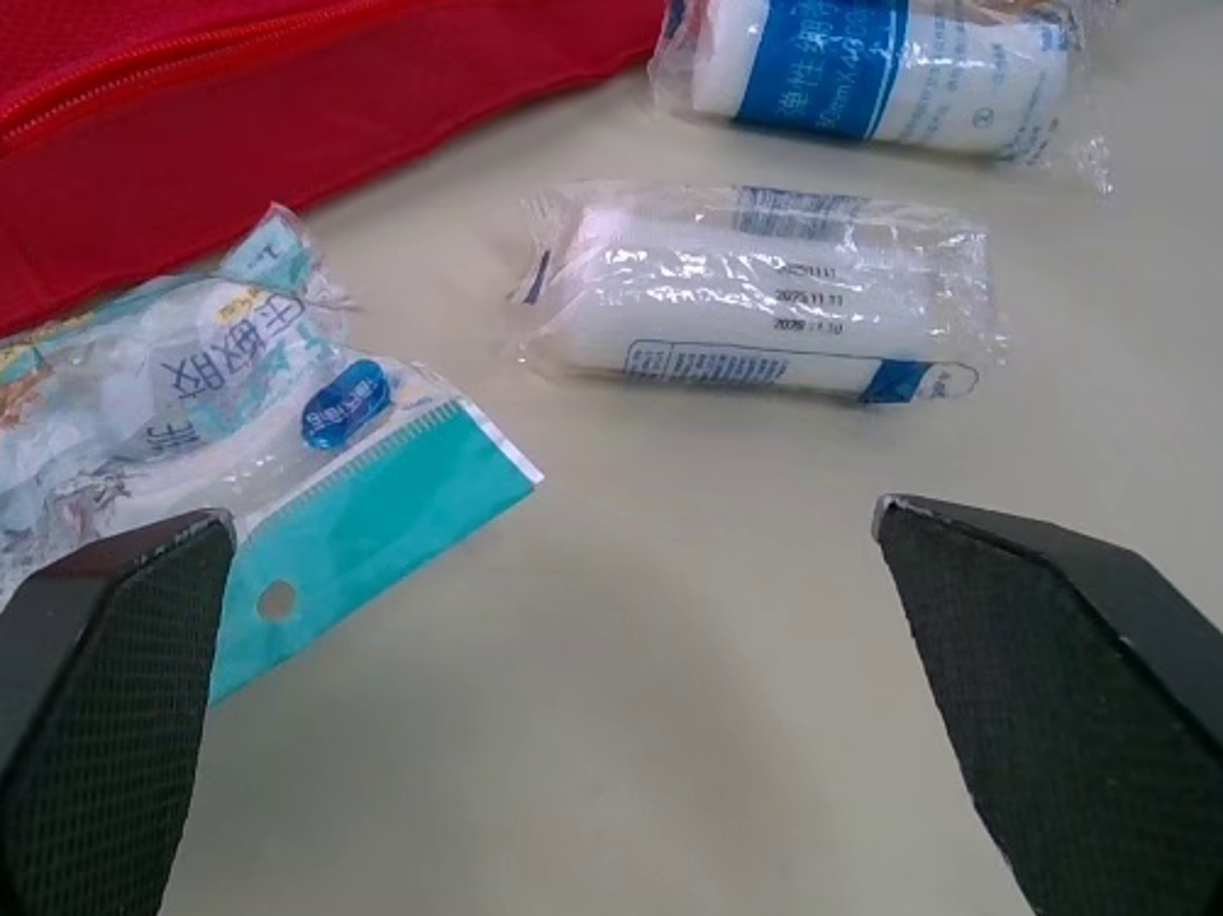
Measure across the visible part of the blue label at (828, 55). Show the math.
Real size ≈ 3.1 cm
Opposite edges: (759, 42), (896, 68)
Size in the image = √((896 − 759)² + (68 − 42)²) = 139 px
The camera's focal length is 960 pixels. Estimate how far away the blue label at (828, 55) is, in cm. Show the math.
Depth = focal length × real size ÷ size in the image = 960 × 3.1 ÷ 139 = 21.4 cm
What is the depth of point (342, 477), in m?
0.134
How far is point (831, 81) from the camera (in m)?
0.215
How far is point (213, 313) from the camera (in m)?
0.158
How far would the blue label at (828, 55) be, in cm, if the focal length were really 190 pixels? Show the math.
Depth = focal length × real size ÷ size in the image = 190 × 3.1 ÷ 139 = 4.2 cm
